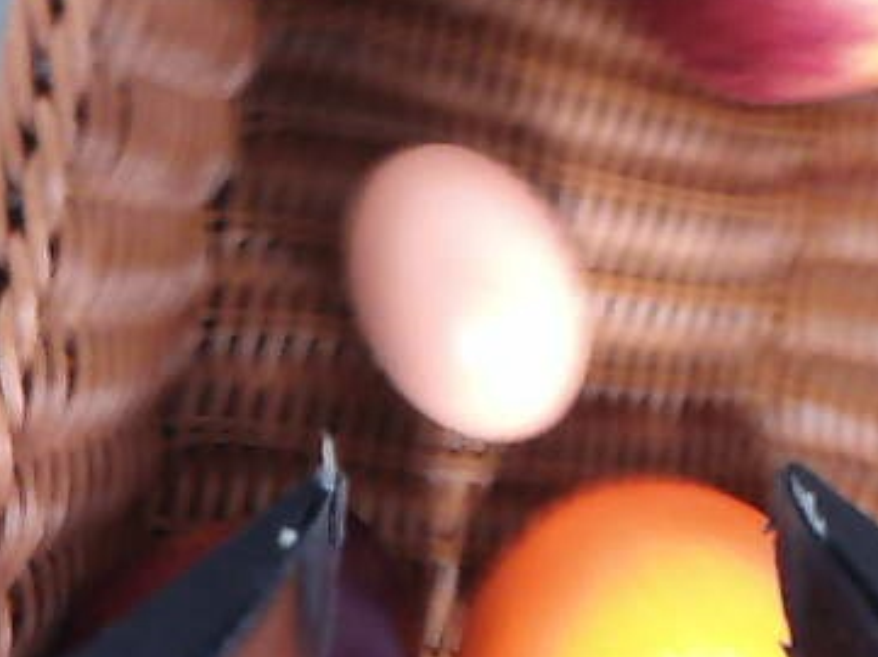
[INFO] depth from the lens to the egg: 206 mm
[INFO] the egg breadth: 44 mm
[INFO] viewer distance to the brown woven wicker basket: 257 mm
